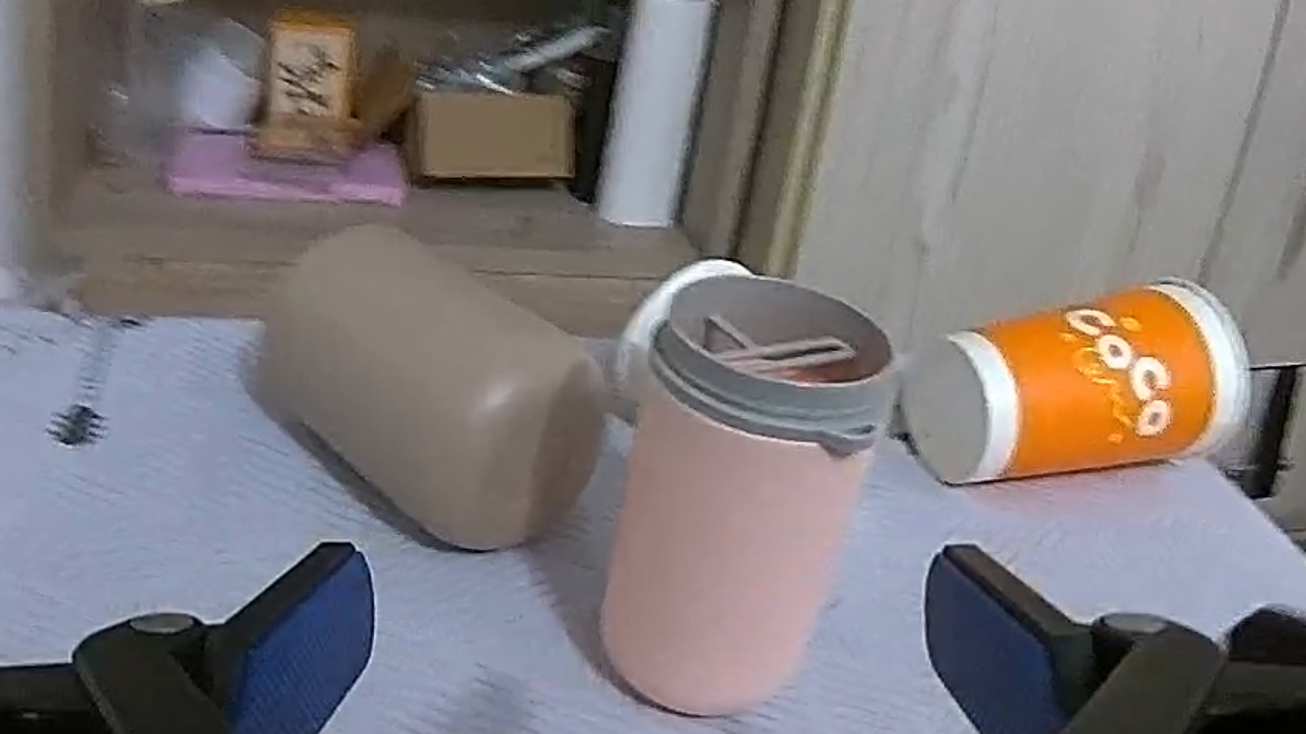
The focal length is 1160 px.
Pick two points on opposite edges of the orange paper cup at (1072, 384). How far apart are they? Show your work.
True span ~ 7.0 cm
Endpoints: (1063, 308), (1084, 473)
Apparent span = sqrt((1084 - 1063)**2 + (473 - 308)**2) = 166 px
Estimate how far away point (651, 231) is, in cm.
88.7
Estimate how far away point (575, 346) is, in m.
0.363
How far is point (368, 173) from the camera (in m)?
0.860
